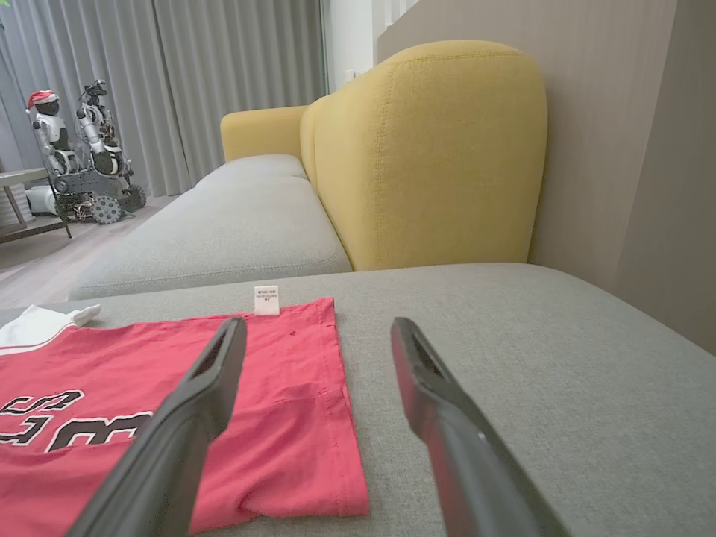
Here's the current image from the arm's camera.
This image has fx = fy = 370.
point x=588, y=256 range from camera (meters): 0.61
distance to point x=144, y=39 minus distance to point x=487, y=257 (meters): 2.41
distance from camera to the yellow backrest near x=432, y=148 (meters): 0.61
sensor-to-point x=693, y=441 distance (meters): 0.25
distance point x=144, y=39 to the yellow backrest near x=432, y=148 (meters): 3.65
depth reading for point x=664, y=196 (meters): 0.53
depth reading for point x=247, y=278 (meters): 0.68
